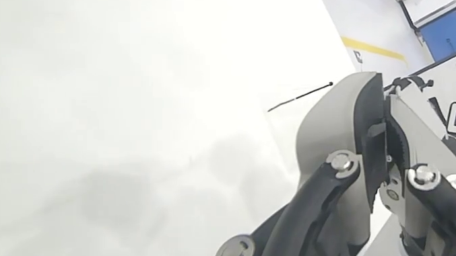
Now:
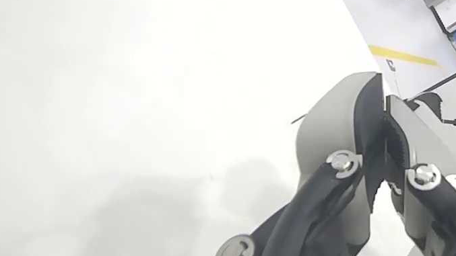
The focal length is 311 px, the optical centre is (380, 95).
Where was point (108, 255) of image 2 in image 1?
[93, 234]
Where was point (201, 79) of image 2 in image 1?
[180, 62]
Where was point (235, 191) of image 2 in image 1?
[214, 174]
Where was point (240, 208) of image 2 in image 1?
[219, 191]
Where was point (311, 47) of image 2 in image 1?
[286, 34]
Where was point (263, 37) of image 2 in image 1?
[240, 22]
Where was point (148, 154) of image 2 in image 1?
[129, 135]
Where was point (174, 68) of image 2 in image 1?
[153, 49]
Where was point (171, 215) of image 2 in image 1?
[153, 196]
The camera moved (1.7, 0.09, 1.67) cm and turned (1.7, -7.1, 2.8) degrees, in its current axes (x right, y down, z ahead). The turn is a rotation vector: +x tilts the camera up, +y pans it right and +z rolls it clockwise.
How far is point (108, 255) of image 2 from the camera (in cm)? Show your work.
Match in image 1: (93, 234)
Lens distortion: too large to triangulate
Estimated depth ≈ 16.9 cm
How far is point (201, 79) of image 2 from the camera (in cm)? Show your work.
Match in image 1: (180, 62)
Lens distortion: small
Without the rotation = (180, 62) rotated by (-1.7, 7.1, -2.8) degrees = (230, 81)
Parallax in x = 230 - 201 = 29 px
Pixels from centre = 230 - 380 = -150 px
Depth = (focal length * move right - pixels from centre * move ahead) / parallax = (311 * 1.7 - (-150) * 1.67) / 29 = (528.7 - (-250.5)) / 29 = 779.2 / 29 = 26.9 cm
